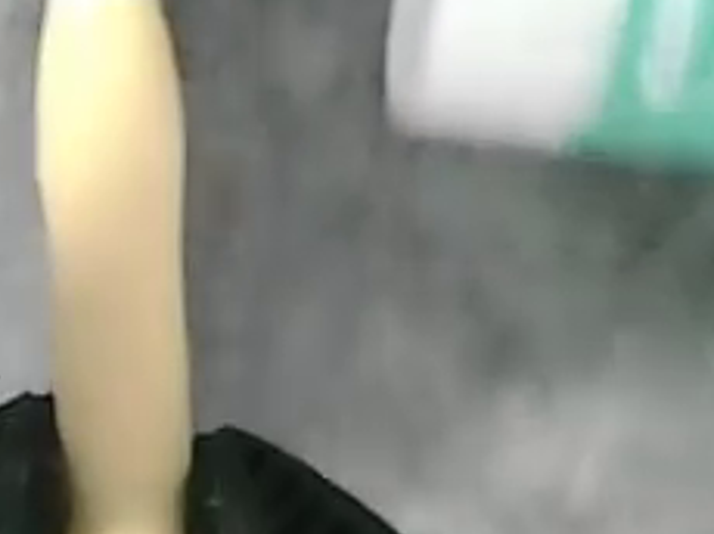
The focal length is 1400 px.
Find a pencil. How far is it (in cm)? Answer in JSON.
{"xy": [113, 119], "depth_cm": 10.9}
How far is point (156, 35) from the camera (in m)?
0.110
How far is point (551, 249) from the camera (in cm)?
12.8
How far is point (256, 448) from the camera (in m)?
0.125
